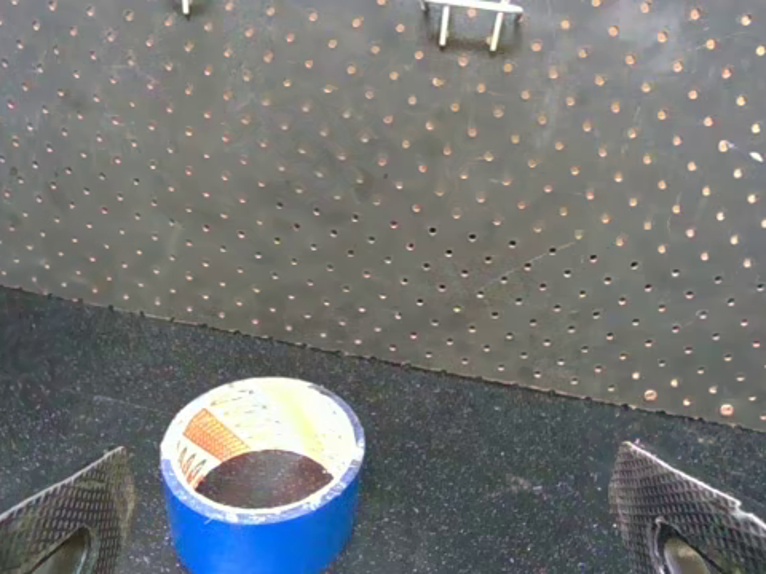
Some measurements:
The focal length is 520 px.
Q1. In standard image coordinates, is the x value of the tape roll less than half the image width?
A1. Yes.

Q2. If objects were handed over in order from the top of the image to the bottom, which of the tape roll or the blue tape would be handed over first?
A2. The tape roll.

Q3. Is the tape roll in the direction the gripper goes when it moves left in the camera image?
A3. Yes.

